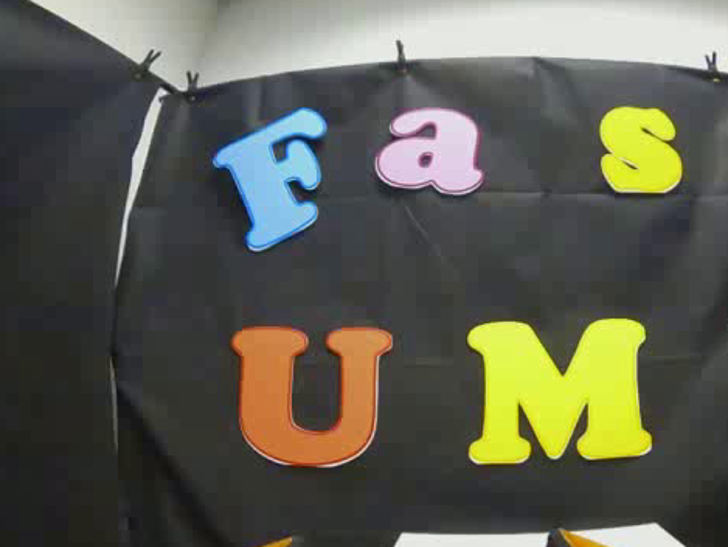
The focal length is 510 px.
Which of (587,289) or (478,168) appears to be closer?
(587,289)

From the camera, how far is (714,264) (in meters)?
0.776

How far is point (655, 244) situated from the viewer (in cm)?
83.0

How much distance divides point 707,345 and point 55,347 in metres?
1.199

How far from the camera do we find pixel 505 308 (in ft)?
2.837

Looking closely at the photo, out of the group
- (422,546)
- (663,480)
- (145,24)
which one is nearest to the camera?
(422,546)

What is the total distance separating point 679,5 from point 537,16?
561mm

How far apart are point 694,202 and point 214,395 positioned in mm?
1042

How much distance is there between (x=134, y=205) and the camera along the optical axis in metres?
1.041

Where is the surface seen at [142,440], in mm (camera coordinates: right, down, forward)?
(-464, 365, 887)

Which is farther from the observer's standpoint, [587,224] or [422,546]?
[587,224]

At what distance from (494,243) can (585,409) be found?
0.387 metres

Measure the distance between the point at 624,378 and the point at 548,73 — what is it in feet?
2.564

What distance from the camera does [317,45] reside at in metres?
1.764

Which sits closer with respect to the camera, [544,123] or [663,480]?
[663,480]

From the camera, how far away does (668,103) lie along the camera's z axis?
927 millimetres

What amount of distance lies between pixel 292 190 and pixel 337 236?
0.160m

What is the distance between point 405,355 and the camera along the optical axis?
869mm

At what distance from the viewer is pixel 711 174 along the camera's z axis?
0.839 m

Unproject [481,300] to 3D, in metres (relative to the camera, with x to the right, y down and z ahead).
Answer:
(0.213, 0.055, 0.879)

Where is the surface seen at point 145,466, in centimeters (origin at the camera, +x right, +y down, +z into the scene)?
(-45.8, 42.2, 86.5)

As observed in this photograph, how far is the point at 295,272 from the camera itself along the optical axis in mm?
958

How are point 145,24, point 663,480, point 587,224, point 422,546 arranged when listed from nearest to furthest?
1. point 422,546
2. point 663,480
3. point 587,224
4. point 145,24
